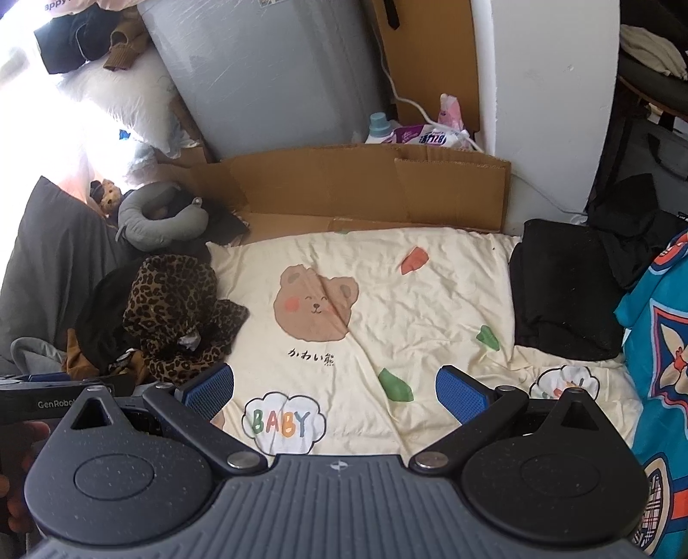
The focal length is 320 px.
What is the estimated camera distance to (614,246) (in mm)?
513

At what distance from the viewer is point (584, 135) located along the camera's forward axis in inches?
16.95

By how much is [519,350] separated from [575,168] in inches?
15.56

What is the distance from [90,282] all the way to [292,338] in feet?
2.06

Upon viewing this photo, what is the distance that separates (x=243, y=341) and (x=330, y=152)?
0.48 m

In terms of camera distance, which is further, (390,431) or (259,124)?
(259,124)

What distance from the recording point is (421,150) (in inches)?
24.32

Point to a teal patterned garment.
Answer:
[662, 336]

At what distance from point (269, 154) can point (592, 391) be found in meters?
0.91

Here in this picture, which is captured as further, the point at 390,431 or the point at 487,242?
the point at 487,242

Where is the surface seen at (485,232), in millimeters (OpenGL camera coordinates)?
(338, 145, -713)

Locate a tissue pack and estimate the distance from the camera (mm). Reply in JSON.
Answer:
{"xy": [425, 135], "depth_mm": 635}

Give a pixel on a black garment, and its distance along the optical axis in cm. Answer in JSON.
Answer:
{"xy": [563, 296], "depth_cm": 52.7}

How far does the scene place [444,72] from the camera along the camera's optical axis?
0.69m

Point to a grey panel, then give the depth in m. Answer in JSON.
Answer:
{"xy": [267, 72], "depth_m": 0.583}

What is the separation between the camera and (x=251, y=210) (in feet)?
3.26

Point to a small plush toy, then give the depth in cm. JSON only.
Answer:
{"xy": [107, 193], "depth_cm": 76.5}

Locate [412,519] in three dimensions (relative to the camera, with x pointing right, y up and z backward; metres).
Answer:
(0.011, -0.039, -0.044)

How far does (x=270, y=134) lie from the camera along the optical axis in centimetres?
74.3

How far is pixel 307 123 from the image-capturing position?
696 millimetres

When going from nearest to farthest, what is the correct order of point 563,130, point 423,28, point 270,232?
1. point 563,130
2. point 423,28
3. point 270,232

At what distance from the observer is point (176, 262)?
69.2 cm

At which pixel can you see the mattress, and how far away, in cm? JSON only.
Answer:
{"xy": [430, 310], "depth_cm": 63.5}
